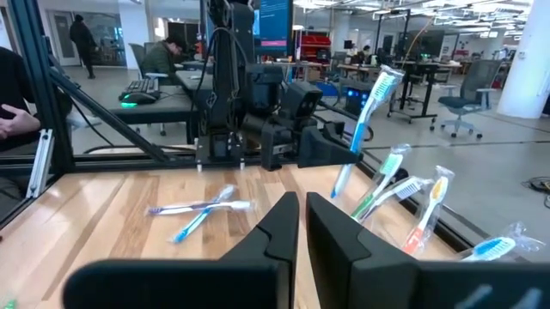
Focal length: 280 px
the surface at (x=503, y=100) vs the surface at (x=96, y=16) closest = The surface at (x=96, y=16).
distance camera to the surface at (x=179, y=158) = 0.71m.
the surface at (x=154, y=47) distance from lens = 3.11m.
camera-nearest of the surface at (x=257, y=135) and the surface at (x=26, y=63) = The surface at (x=257, y=135).
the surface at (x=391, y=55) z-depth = 4.83m.
